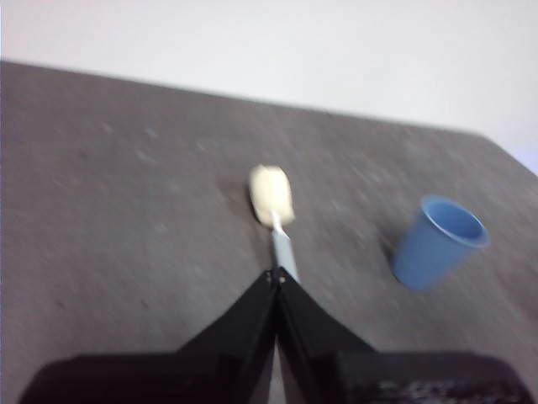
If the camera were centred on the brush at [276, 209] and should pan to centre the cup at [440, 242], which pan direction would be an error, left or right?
Left.
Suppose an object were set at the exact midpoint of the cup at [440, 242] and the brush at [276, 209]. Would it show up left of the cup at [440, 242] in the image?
Yes.
